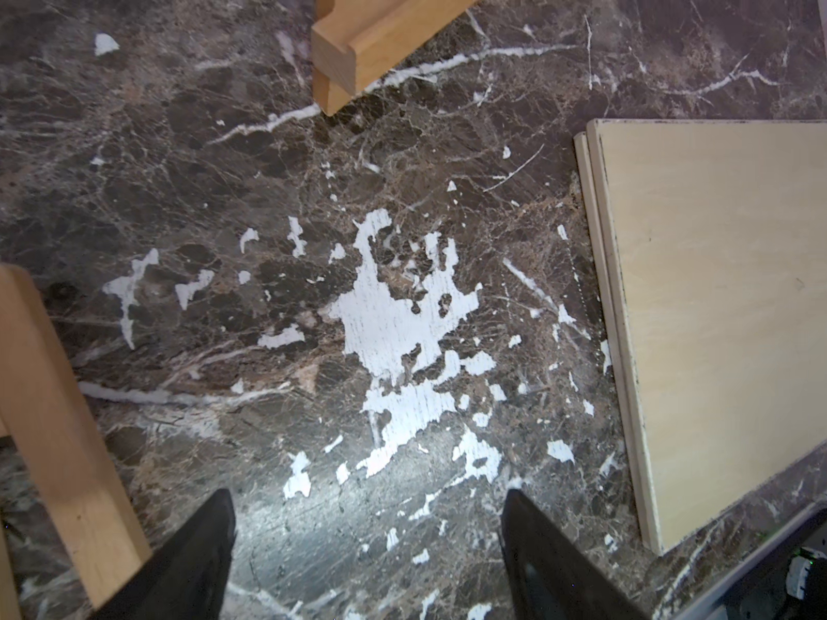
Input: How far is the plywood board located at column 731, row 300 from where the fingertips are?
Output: 385 mm
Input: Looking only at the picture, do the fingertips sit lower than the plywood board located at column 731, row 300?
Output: yes
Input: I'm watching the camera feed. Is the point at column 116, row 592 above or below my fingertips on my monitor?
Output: below
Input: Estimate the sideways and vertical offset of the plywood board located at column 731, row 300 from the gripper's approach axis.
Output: 319 mm to the right / 42 mm down
